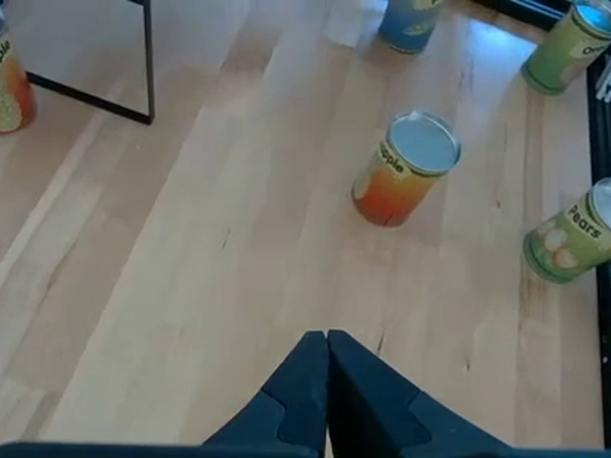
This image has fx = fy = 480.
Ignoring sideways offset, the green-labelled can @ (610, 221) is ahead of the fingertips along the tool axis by 0.315 m.
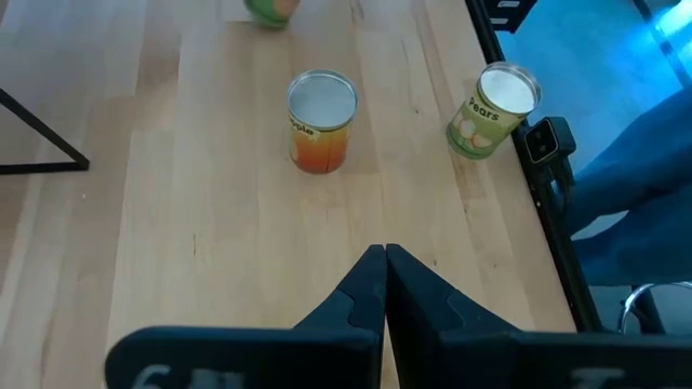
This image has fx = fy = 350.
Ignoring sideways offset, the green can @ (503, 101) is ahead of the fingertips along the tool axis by 0.274 m.
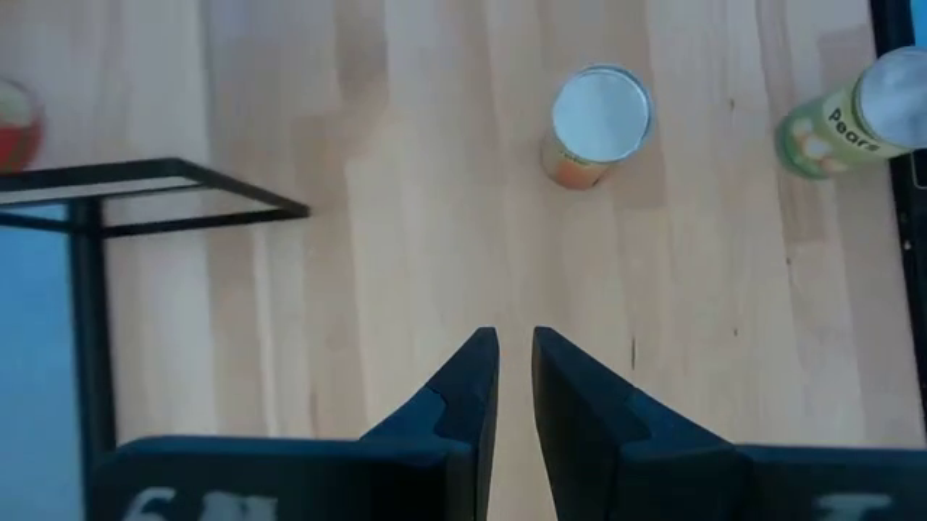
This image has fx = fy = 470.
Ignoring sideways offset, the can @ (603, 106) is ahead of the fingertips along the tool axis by 0.244 m.
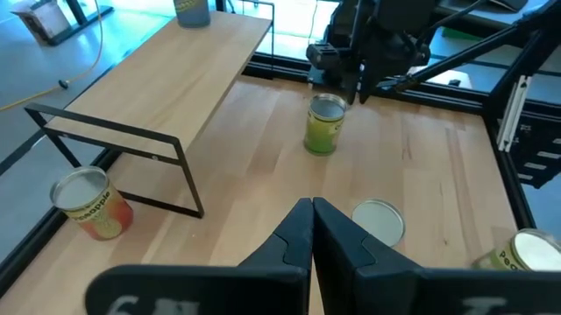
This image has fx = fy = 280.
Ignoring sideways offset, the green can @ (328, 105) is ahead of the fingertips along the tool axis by 0.403 m.
